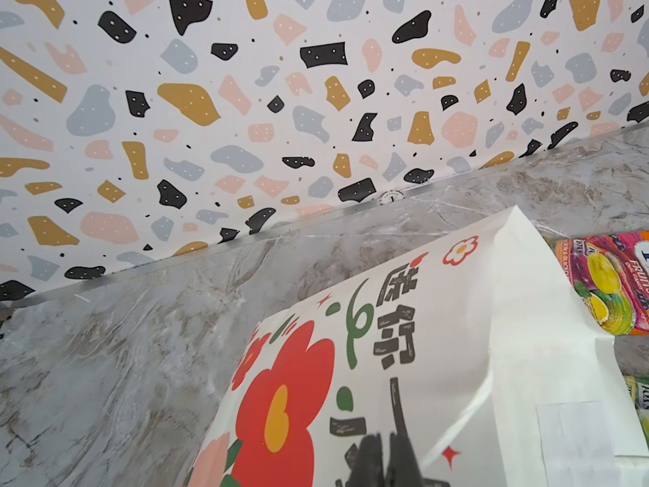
Which sits closer to the camera, the surface at (x=343, y=237) or the surface at (x=118, y=65), in this frame?
=> The surface at (x=118, y=65)
The surface at (x=252, y=375) and the surface at (x=161, y=175): which is further from the camera?
=> The surface at (x=161, y=175)
How much distance separates the camera from the surface at (x=314, y=176)? No need to be exact. Say it as you would aloud.
=> Five hundred forty-eight millimetres
